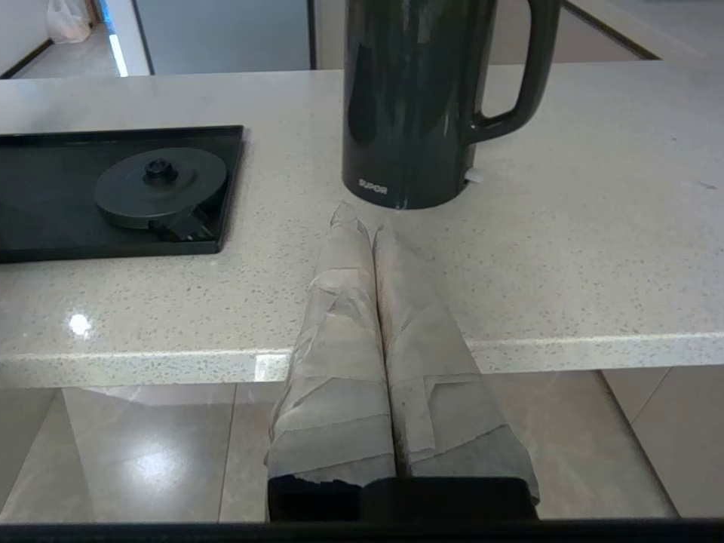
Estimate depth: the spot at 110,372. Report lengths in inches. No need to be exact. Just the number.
13

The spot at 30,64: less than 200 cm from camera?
No.

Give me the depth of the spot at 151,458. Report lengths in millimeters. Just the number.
1195

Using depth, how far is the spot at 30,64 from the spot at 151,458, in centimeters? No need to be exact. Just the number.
341

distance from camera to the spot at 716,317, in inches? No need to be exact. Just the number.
16

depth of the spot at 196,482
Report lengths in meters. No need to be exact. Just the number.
1.17

